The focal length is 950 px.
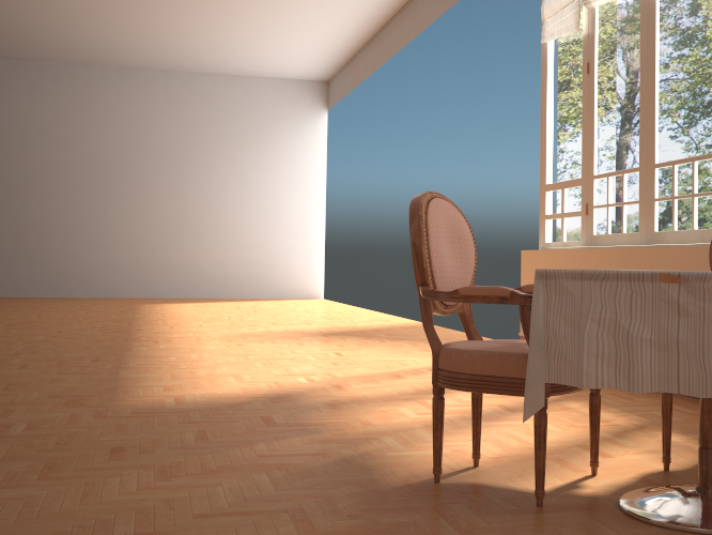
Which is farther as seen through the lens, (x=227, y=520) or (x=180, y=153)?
(x=180, y=153)

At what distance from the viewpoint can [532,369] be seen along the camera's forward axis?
2.53 m

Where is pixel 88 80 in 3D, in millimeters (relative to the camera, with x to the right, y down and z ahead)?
(-4594, -3217, 16560)

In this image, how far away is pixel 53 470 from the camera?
10.4ft

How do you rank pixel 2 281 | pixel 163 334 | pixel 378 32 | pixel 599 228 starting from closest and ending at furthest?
pixel 599 228 → pixel 163 334 → pixel 378 32 → pixel 2 281

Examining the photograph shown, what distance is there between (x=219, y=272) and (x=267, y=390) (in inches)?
476

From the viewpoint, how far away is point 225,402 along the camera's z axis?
184 inches

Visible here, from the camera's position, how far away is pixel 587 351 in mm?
2438

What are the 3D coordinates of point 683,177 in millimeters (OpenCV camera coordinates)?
(1889, -519, 5332)

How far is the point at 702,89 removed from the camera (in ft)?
16.8

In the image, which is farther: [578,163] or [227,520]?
[578,163]

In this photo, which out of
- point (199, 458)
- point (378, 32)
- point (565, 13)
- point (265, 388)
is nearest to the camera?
point (199, 458)

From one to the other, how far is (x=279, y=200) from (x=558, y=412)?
43.2 ft

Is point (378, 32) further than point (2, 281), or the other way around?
point (2, 281)

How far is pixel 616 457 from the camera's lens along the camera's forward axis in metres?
3.40

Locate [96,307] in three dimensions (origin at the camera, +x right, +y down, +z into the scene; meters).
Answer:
(-3.56, 0.54, 13.42)

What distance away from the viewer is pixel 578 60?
6.72m

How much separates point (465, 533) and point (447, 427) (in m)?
1.56

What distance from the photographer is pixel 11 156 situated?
16.3m

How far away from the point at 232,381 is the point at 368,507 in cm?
287

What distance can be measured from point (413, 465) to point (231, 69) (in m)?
14.1

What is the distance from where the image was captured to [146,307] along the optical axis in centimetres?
1359

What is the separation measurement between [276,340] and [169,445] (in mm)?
4668
